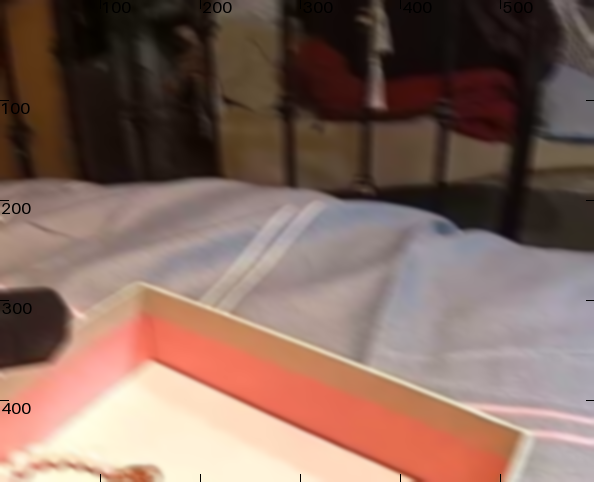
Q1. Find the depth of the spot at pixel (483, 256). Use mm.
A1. Close to 373 millimetres.

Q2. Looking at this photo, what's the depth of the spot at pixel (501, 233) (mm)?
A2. Maybe 822 millimetres.

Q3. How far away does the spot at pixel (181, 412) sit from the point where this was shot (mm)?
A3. Roughly 248 millimetres.

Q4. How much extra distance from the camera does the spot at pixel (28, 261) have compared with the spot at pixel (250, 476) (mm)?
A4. Close to 168 millimetres.

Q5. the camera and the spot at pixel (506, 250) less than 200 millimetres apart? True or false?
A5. false

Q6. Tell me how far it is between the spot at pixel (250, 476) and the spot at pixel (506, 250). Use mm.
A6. approx 270 millimetres

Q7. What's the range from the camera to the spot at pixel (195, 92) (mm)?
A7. The camera is 1274 millimetres from the spot at pixel (195, 92).

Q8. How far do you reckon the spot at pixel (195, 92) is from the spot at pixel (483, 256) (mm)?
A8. The distance is about 1044 millimetres.

